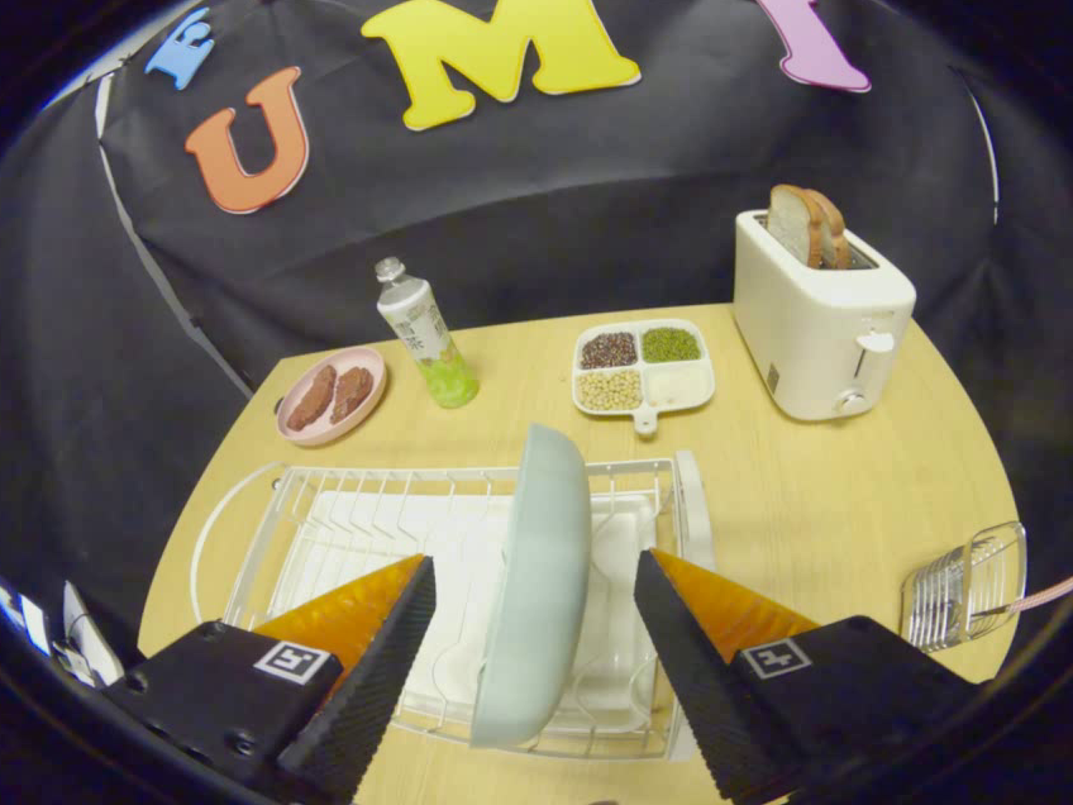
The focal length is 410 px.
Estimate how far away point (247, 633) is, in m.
0.06
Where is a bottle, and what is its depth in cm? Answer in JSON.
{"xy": [427, 333], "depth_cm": 42.4}
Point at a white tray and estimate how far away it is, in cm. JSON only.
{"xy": [643, 368], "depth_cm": 47.5}
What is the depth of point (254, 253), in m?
0.60
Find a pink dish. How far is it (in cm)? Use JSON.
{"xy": [334, 394], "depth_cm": 57.5}
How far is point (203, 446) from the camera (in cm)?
72.4
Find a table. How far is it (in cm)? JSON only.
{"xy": [831, 504], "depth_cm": 30.0}
